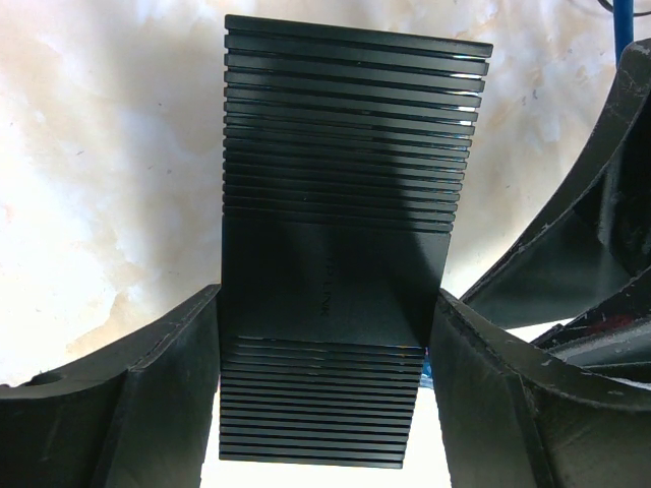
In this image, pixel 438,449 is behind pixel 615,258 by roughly 3.5 in.
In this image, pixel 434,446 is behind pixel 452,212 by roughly 4.8 in.
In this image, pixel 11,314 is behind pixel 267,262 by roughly 1.0 in.
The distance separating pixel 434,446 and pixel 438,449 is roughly 0.2 in.
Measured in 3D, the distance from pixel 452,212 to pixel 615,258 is 3.1 in.
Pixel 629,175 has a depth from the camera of 5.5 in.
